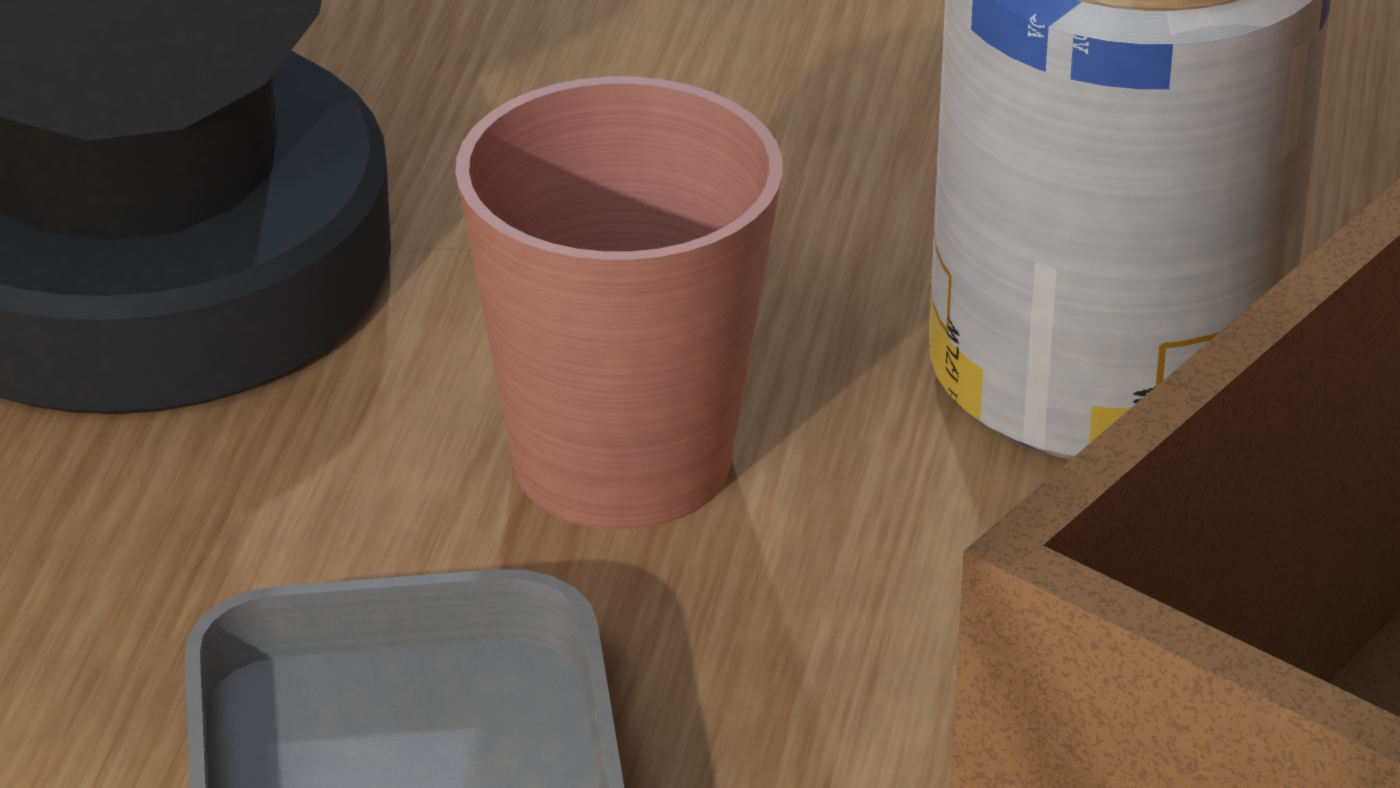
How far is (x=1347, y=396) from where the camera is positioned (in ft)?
2.73

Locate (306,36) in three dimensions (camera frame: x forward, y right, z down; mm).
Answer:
(1104, -108, -98)

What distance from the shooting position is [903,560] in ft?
3.04

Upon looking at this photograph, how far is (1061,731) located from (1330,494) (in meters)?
0.13

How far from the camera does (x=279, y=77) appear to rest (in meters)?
1.02

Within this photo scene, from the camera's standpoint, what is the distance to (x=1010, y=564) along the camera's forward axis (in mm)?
737

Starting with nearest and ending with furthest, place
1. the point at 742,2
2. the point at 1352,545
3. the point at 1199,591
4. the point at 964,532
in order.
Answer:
1. the point at 1199,591
2. the point at 1352,545
3. the point at 964,532
4. the point at 742,2

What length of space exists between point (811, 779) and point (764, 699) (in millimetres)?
28

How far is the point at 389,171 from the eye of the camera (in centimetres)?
105.2

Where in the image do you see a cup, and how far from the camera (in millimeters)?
(620, 326), 889 millimeters

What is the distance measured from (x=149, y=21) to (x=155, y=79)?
0.051ft

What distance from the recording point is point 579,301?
34.84 inches

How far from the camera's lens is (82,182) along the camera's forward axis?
0.96 metres

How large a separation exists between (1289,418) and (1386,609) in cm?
10.4

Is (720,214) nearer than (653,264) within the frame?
No

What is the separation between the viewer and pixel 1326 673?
34.88 inches

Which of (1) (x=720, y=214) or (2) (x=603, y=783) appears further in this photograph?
(1) (x=720, y=214)

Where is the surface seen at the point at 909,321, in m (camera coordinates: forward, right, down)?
(1.000, 0.052, -0.018)
